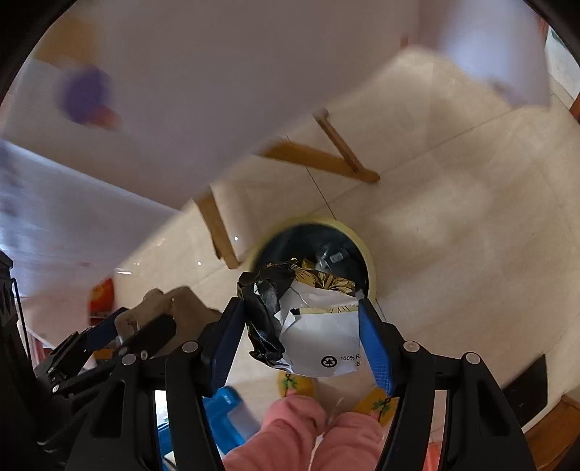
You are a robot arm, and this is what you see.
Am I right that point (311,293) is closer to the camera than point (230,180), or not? yes
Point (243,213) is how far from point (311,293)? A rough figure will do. 71 cm
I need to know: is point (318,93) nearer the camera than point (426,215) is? yes
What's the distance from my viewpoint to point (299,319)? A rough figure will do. 11 cm
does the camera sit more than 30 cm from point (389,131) yes
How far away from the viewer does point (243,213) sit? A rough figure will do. 78 cm
